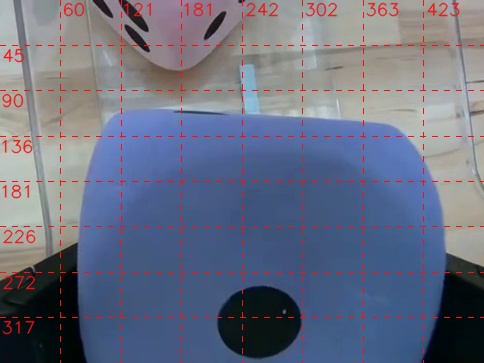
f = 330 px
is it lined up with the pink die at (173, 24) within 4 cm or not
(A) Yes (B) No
(B) No

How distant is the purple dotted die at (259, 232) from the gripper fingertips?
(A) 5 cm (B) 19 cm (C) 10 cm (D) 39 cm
(A) 5 cm

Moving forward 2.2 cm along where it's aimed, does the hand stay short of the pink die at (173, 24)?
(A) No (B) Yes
(B) Yes

